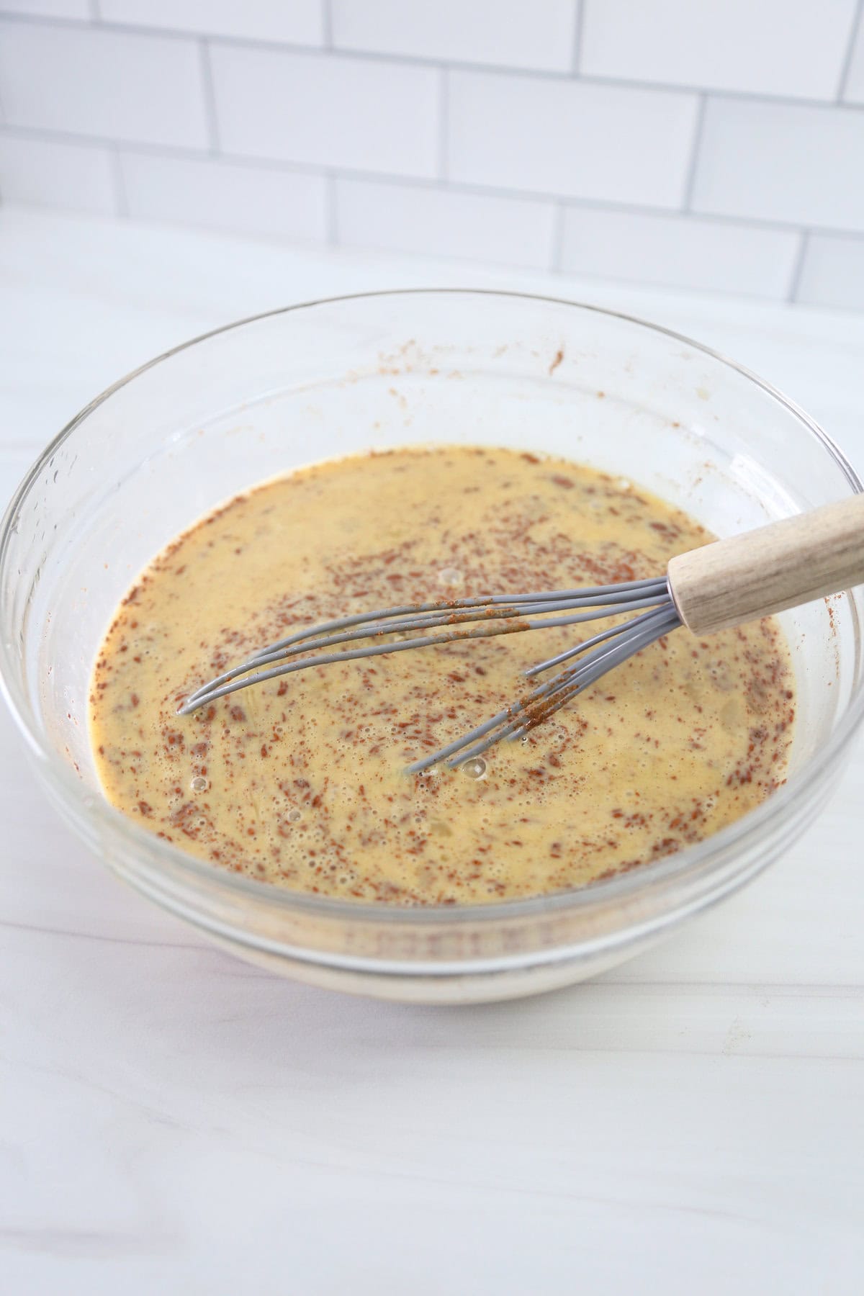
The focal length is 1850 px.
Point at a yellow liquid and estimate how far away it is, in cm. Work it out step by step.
Location: (402, 706)
Edges: (96, 675), (790, 701)
Size in the image = sqrt((790 - 96)^2 + (701 - 675)^2) = 694 px
Real size: about 21.0 cm
Distance = focal length * real size / size in the image = 1850 * 21.0 / 694 = 56.0 cm
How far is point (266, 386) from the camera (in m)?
0.655
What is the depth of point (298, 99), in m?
0.759
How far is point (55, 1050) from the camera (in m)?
0.508
